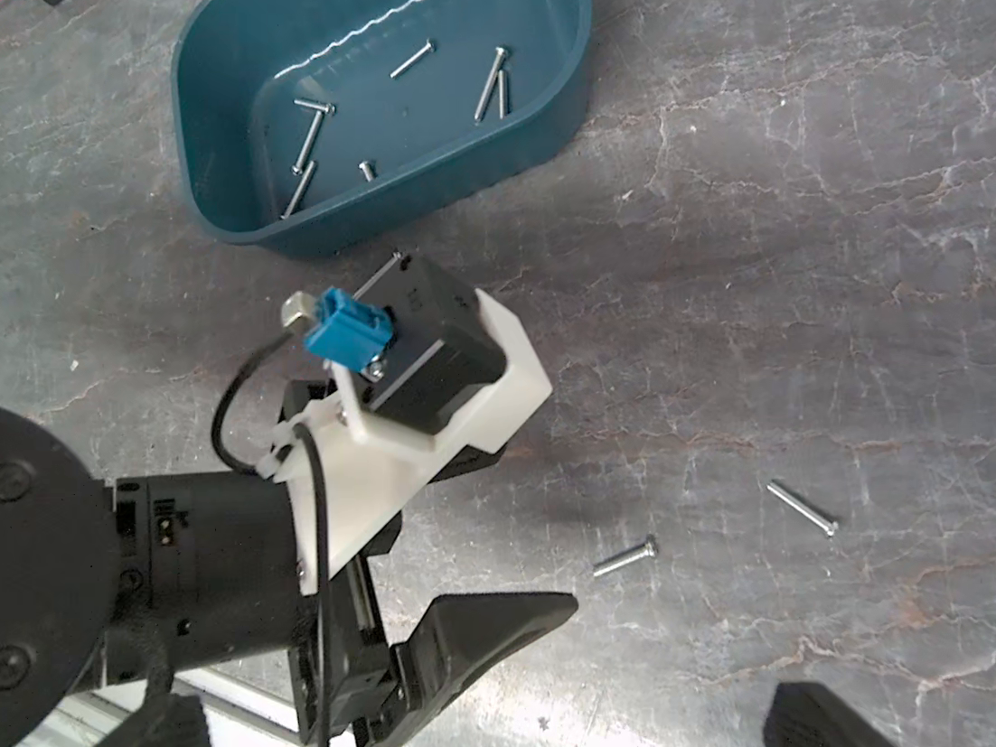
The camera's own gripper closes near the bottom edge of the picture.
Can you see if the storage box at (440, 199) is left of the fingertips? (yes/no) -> yes
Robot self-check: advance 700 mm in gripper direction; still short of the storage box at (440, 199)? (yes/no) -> no
